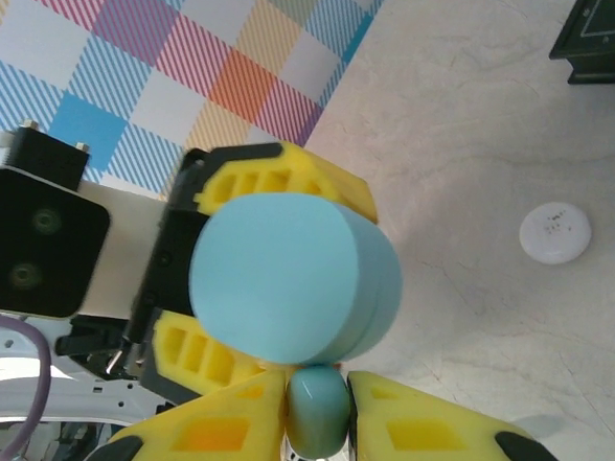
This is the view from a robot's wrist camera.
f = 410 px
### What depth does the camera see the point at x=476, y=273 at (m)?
0.368 m

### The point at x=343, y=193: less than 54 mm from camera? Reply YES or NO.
NO

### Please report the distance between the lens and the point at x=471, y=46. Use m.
0.470 m

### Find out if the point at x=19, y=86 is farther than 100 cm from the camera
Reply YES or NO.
NO

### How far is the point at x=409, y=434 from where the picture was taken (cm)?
7.0 cm

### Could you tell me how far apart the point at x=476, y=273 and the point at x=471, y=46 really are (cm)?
27.2 cm

